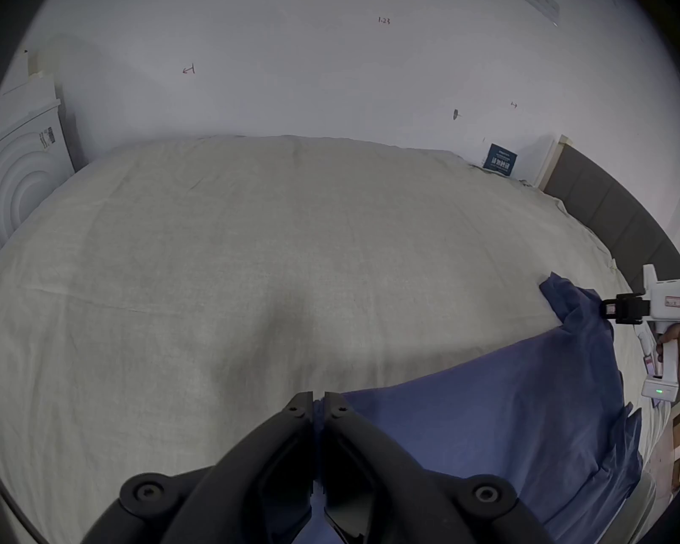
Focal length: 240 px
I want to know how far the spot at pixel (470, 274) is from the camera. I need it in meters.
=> 0.318 meters.
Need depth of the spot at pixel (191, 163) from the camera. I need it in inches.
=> 18.4 inches.
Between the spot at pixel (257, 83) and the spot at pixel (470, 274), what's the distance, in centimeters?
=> 85.3 centimeters.
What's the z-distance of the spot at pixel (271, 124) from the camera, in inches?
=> 29.1 inches.
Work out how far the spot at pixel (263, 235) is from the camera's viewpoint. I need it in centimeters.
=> 30.3 centimeters.
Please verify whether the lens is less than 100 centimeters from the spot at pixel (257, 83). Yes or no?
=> Yes.
